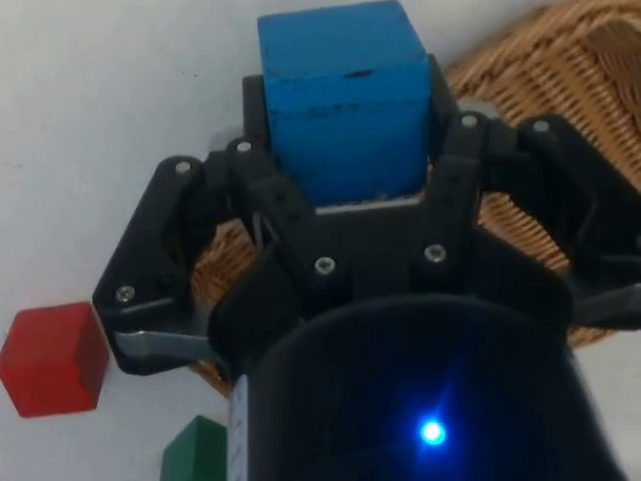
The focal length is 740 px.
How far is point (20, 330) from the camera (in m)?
0.466
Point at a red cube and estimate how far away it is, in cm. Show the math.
Location: (52, 360)
Endpoints: (45, 308), (59, 414)
Size in the image = sqrt((59 - 45)**2 + (414 - 308)**2) = 107 px
True size ~ 6.7 cm
Depth = focal length * true size / size in the image = 740 * 6.7 / 107 = 46.3 cm
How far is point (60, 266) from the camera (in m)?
0.463
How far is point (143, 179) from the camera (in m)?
0.426
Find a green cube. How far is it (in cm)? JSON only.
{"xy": [198, 454], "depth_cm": 51.7}
